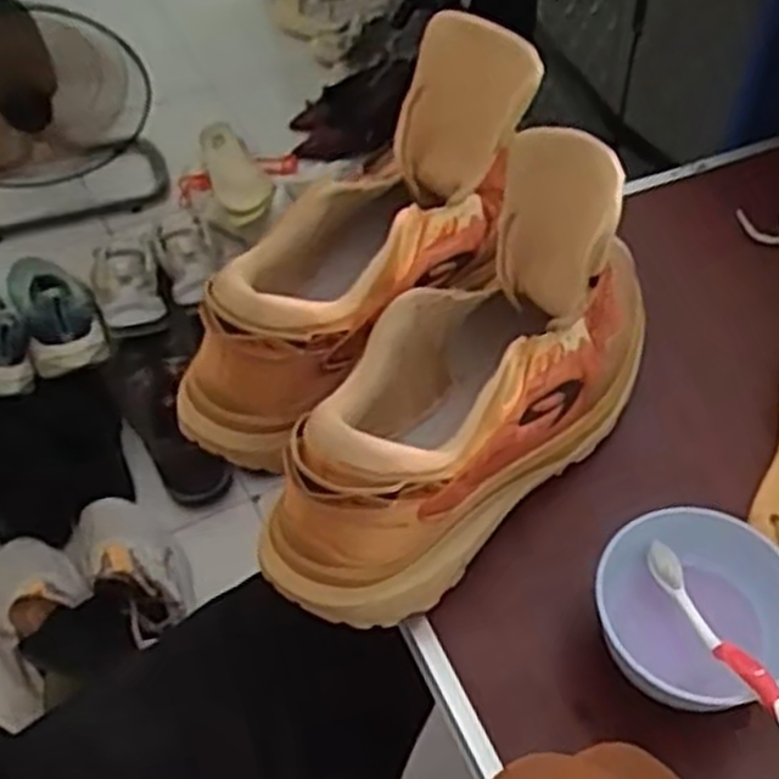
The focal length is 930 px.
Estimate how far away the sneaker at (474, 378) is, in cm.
51.0
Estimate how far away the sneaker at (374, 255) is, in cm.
57.6
